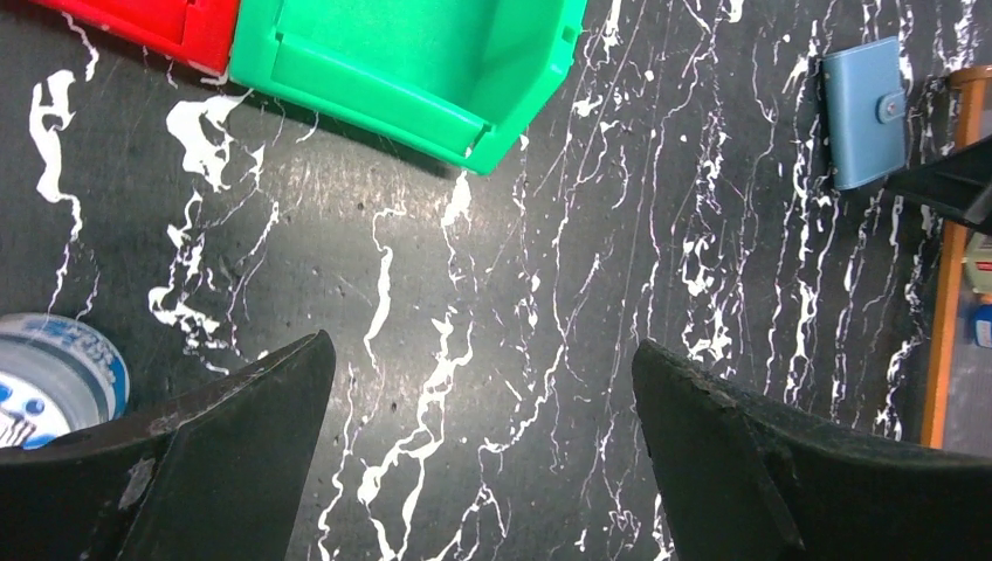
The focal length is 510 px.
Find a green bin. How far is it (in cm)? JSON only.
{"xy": [439, 73], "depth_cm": 26.0}
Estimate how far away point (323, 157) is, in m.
0.245
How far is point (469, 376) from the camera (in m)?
0.293
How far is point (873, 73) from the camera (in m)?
0.386
